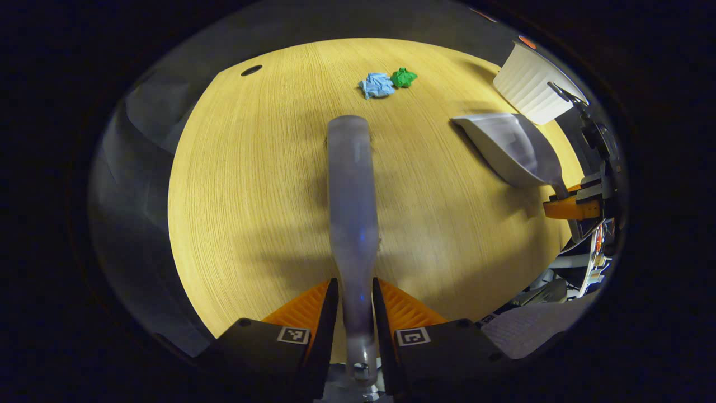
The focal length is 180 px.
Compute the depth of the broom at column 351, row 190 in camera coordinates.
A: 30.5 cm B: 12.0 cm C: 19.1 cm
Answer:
B
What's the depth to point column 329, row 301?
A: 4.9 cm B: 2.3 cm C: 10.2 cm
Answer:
C
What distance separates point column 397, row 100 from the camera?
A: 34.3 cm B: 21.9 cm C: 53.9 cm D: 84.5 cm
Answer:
B
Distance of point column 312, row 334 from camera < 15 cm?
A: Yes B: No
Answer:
A
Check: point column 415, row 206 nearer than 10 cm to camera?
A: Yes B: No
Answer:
B
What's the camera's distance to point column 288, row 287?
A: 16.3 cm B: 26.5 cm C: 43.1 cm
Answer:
A
